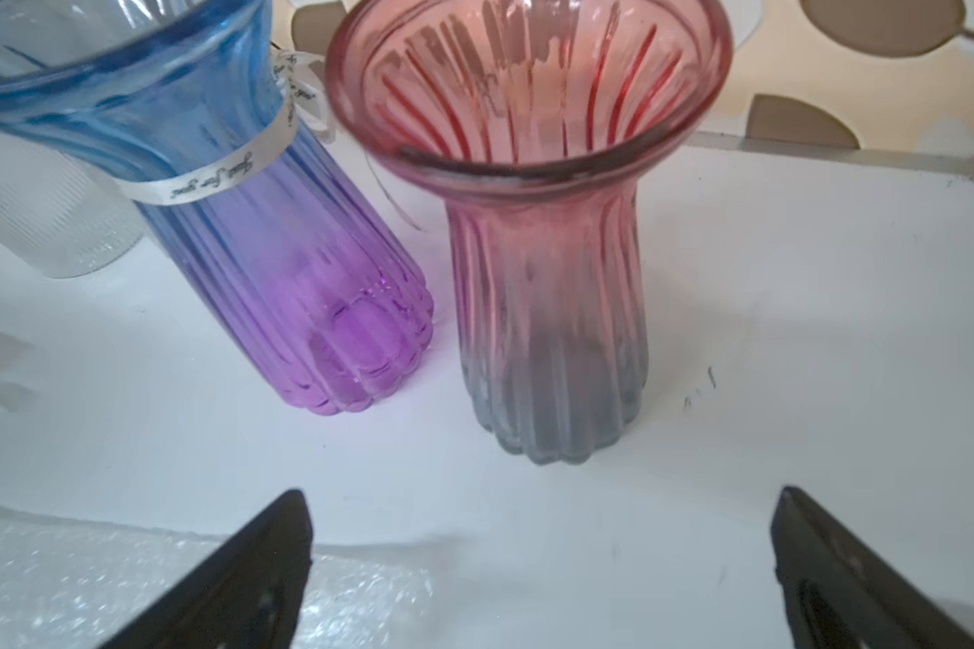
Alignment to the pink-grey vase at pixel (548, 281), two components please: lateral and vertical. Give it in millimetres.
Right by 5 millimeters / up by 13 millimeters
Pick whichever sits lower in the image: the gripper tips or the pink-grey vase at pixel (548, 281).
The gripper tips
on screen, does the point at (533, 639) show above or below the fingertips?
Below
